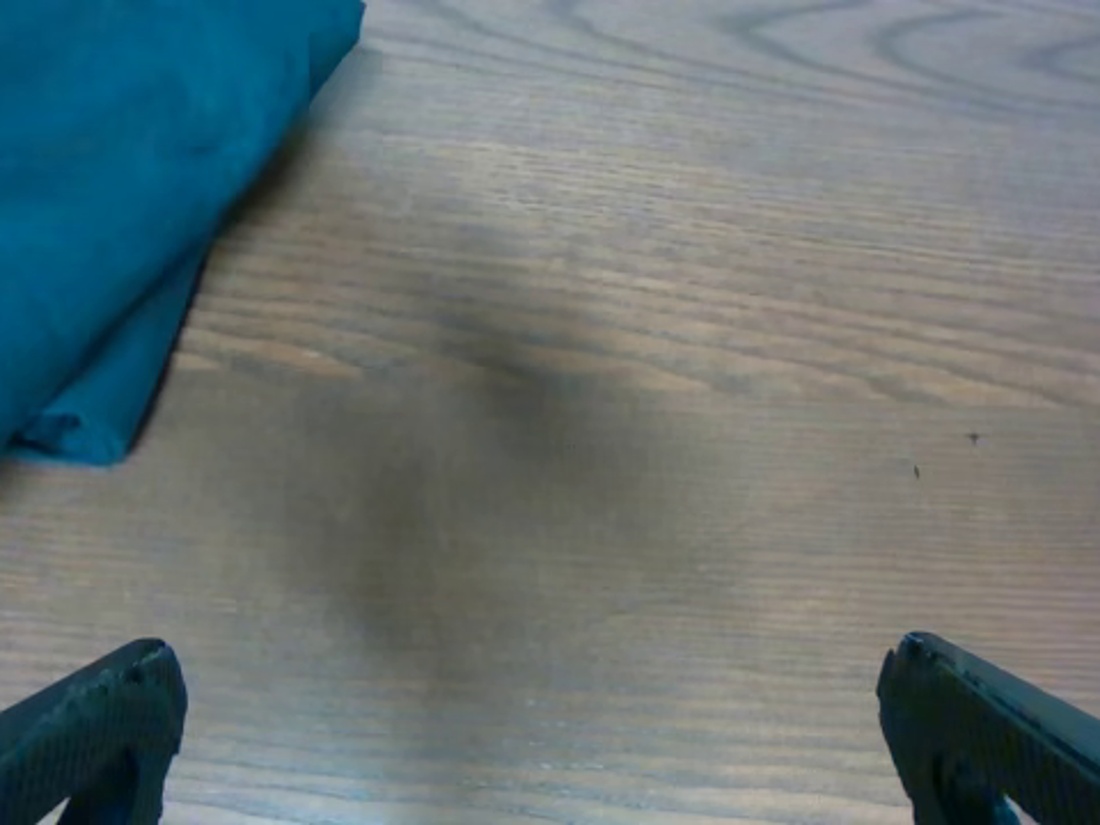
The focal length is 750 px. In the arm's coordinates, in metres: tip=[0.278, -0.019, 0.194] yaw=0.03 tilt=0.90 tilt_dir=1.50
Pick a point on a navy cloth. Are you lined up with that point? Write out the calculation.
Navy cloth: at (37, 136)
Where the gripper would land if lowered vertically: (460, 731)
Offset right in the image ≈ -0.167 m
Offset up in the image ≈ 0.194 m
Image right, in the arm's axes = (cos(yaw), sin(yaw)) = (cos(0.03), sin(0.03)) = (1.000, 0.030)
Image up, in the arm's axes = (-sin(yaw), cos(yaw)) = (-0.030, 1.000)
Move = offset right * image right + offset up * image up = -0.167 * (1.000, 0.030) + 0.194 * (-0.030, 1.000) = (-0.173, 0.189) m
Goal = tip + move = (0.278, -0.019) + (-0.173, 0.189) = (0.105, 0.170) m
Distance to move = sqrt((-0.173)^2 + 0.189^2) = 0.256 m
Lined up (within 0.02 m)? 0.256 >= 0.02, so no
